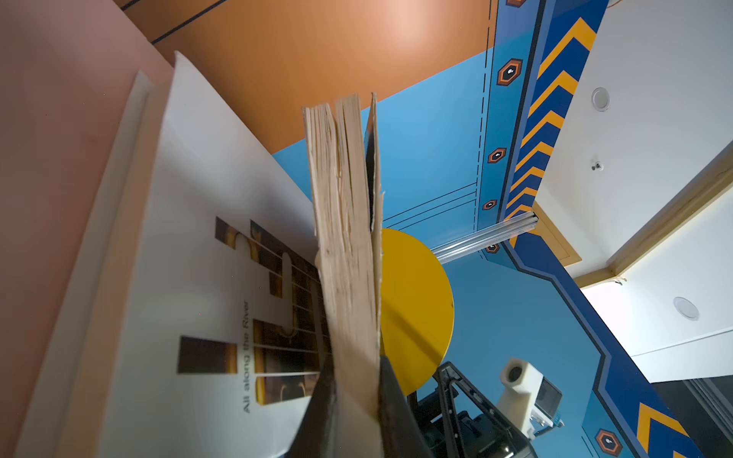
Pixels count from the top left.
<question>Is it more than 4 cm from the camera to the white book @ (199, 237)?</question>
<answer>yes</answer>
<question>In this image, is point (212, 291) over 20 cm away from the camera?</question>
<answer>no</answer>
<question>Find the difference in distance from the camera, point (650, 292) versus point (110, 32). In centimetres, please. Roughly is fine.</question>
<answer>168 cm</answer>
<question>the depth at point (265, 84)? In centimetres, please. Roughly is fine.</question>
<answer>38 cm</answer>
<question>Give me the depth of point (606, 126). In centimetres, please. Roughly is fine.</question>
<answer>168 cm</answer>
